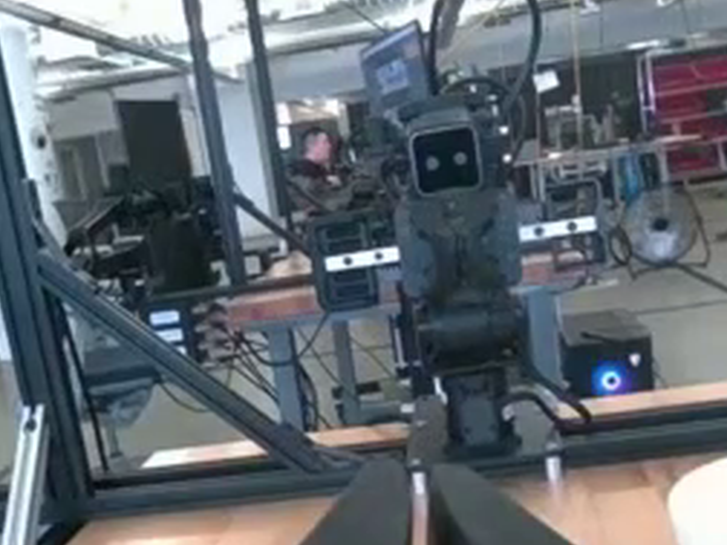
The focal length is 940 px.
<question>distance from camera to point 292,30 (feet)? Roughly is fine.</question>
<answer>Approximately 14ft</answer>
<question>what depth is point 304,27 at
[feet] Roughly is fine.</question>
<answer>Approximately 14ft</answer>
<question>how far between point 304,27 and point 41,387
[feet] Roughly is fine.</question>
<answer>Approximately 12ft</answer>
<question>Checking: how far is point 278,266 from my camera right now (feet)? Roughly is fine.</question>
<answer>Approximately 7ft</answer>
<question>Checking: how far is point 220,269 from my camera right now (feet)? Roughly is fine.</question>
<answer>Approximately 7ft</answer>
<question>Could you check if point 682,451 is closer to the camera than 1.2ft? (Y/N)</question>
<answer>N</answer>
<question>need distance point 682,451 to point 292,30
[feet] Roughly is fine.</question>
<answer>Approximately 12ft</answer>
